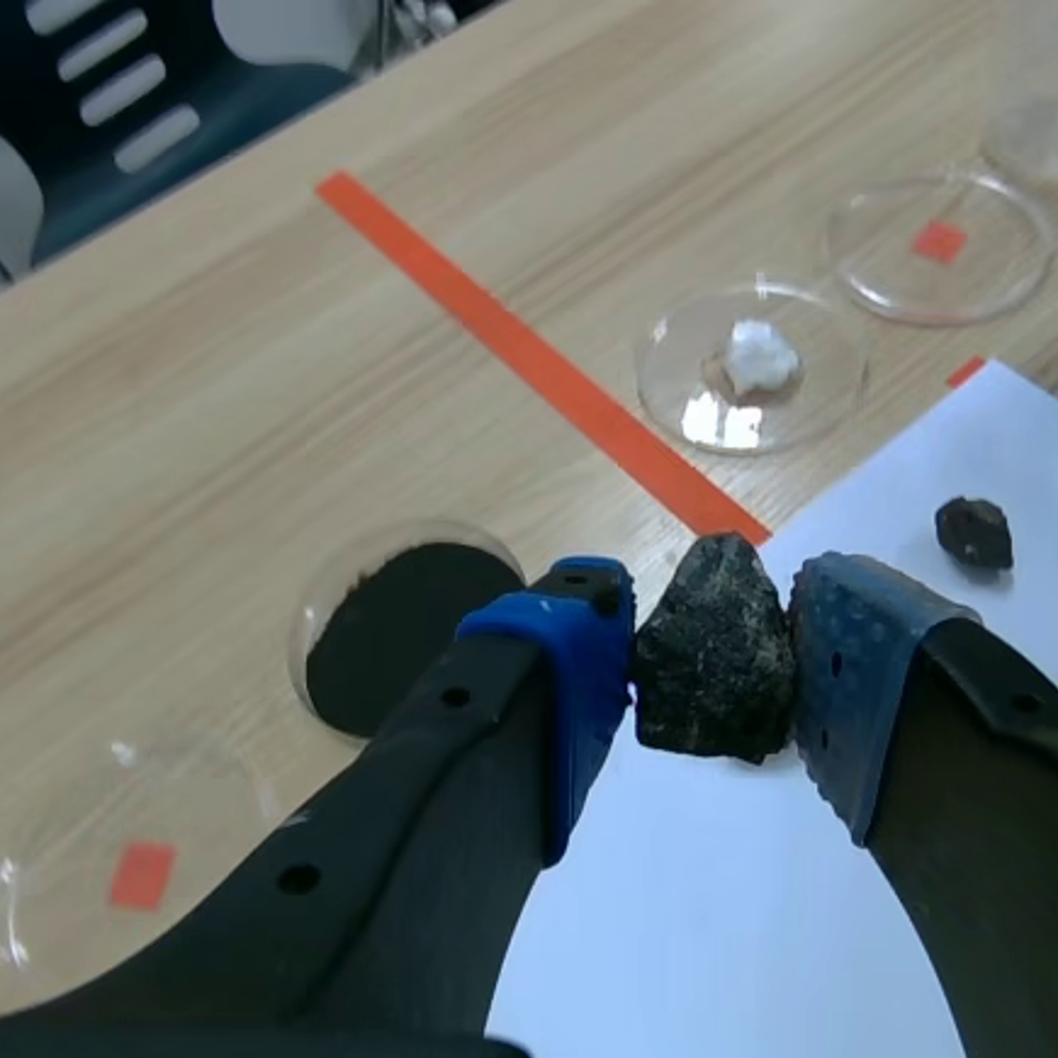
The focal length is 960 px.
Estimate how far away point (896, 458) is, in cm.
35.0
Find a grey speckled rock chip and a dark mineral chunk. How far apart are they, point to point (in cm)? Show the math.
Grey speckled rock chip: pixel (711, 650), depth: about 13.1 cm
Dark mineral chunk: pixel (971, 524), depth: about 31.2 cm
Gap across the image: about 10.6 cm
Depth gap = 31.2 - 13.1 = 18.1 cm
Straight-line distance = sqrt(gap across the image^2 + depth gap^2) = sqrt(10.6^2 + 18.1^2) = 21.0 cm
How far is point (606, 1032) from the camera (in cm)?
26.4
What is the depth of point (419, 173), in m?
0.48
